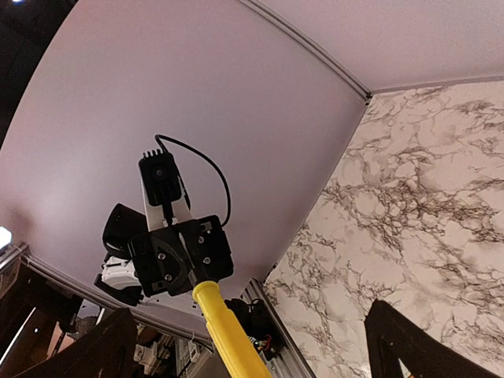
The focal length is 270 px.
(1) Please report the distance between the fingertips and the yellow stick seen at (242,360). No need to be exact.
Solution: around 5 cm
